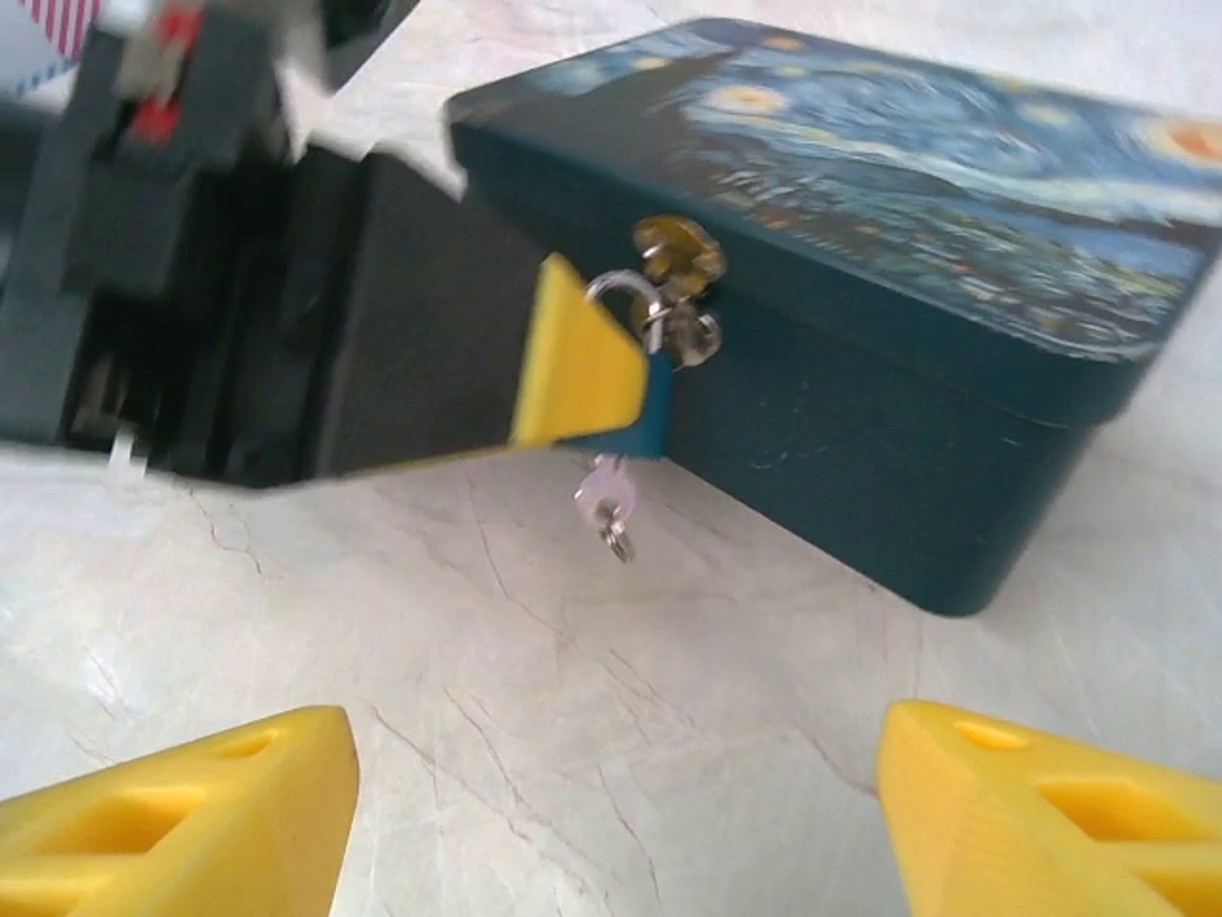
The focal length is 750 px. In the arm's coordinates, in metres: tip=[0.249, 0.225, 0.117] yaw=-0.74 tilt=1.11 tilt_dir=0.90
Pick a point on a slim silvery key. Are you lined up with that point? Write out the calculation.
Slim silvery key: at (608, 509)
Spot straight below the gripper: (677, 875)
Offset right in the image ≈ -0.008 m
Offset up in the image ≈ 0.066 m
Image right, in the arm's axes = (cos(yaw), sin(yaw)) = (cos(-0.74), sin(-0.74)) = (0.738, -0.674)
Image up, in the arm's axes = (-sin(yaw), cos(yaw)) = (0.674, 0.738)
Move = offset right * image right + offset up * image up = -0.008 * (0.738, -0.674) + 0.066 * (0.674, 0.738) = (0.039, 0.054) m
Goal = tip + move = (0.249, 0.225) + (0.039, 0.054) = (0.288, 0.279) m
Distance to move = sqrt(0.039^2 + 0.054^2) = 0.067 m
Lined up (within 0.02 m)? 0.067 >= 0.02, so no
